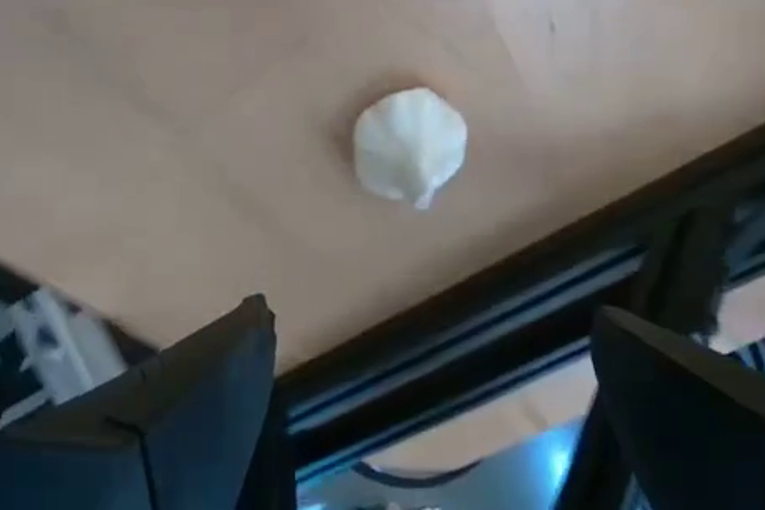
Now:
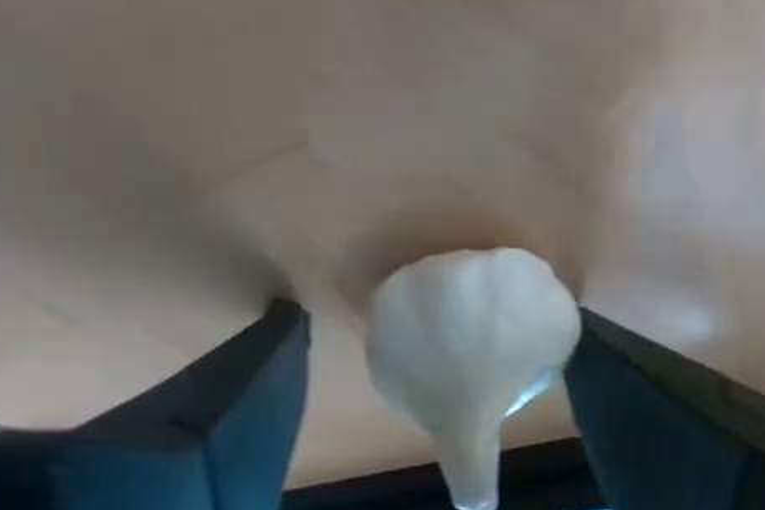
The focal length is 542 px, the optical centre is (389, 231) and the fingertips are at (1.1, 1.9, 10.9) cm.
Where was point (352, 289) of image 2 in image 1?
[342, 136]
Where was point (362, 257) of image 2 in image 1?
[344, 114]
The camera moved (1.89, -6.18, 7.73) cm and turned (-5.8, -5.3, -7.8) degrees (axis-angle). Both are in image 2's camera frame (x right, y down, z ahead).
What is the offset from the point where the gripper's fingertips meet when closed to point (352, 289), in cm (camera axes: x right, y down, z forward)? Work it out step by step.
Same point in image 1: (342, 136)
Lens distortion: small
Without the rotation = (342, 136) rotated by (5.8, 5.3, 7.8) degrees = (409, 76)
Disparity in y = 76 - 289 = -213 px
Pixels from centre = 76 - 231 = -155 px
Depth = (focal length × move down - pixels from centre × move ahead) / disparity = (542 × (-6.18) - (-155) × 7.73) / (-213) = (-3349.56 - (-1198.15)) / (-213) = -2151.41 / (-213) = 10.1 cm
Right of the camera = (x - centre x) × depth / focal length = (352 - 389) × 10.1 / 542 = -0.7 cm
Down from the camera = (y - centre y) × depth / focal length = (289 - 231) × 10.1 / 542 = 1.1 cm
Offset = (right, down, depth) - fingertips = (-0.7, 1.1, 10.1) - (1.1, 1.9, 10.9) = (-1.8, -0.8, -0.8) cm
Is that point where the fingertips would close? maybe
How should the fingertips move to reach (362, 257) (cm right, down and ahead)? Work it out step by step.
Same point in image 1: (344, 114)
Lens distortion: small
Without the rotation = (344, 114) rotated by (5.8, 5.3, 7.8) degrees = (414, 54)
Disparity in y = 54 - 257 = -203 px
Pixels from centre = 54 - 231 = -177 px
Depth = (focal length × move down - pixels from centre × move ahead) / disparity = (542 × (-6.18) - (-177) × 7.73) / (-203) = (-3349.56 - (-1368.21)) / (-203) = -1981.35 / (-203) = 9.8 cm
Right of the camera = (x - centre x) × depth / focal length = (362 - 389) × 9.8 / 542 = -0.5 cm
Down from the camera = (y - centre y) × depth / focal length = (257 - 231) × 9.8 / 542 = 0.5 cm
Offset = (right, down, depth) - fingertips = (-0.5, 0.5, 9.8) - (1.1, 1.9, 10.9) = (-1.6, -1.4, -1.1) cm
Is that point where the fingertips would close? maybe
